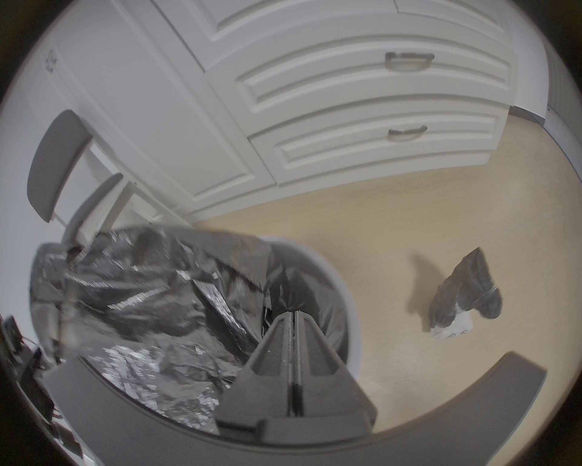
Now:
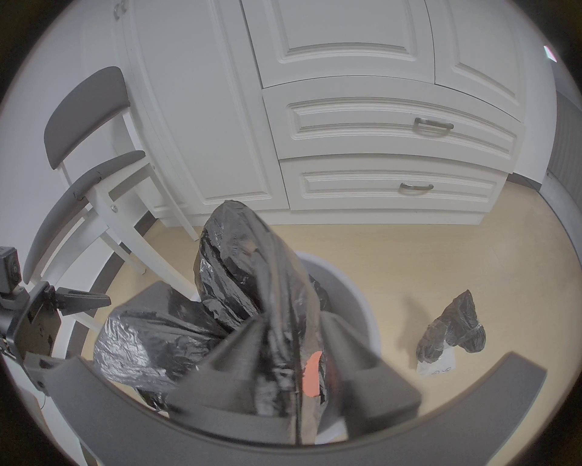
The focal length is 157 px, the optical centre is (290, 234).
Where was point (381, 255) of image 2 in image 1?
[381, 213]
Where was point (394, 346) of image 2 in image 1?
[404, 309]
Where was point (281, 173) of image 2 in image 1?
[255, 150]
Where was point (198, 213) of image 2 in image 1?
[193, 210]
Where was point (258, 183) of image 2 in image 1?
[236, 166]
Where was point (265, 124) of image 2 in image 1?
[221, 106]
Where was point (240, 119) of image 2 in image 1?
[195, 109]
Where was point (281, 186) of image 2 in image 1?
[260, 163]
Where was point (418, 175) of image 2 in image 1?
[406, 117]
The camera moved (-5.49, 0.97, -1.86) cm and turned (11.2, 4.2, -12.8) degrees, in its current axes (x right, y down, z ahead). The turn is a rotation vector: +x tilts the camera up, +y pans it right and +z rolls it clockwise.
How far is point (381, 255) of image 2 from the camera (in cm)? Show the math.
Same point in image 1: (381, 213)
Lens distortion: too large to triangulate
Depth ≈ 43.8 cm
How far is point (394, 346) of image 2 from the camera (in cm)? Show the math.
Same point in image 1: (404, 309)
Lens distortion: too large to triangulate
Depth ≈ 26.6 cm
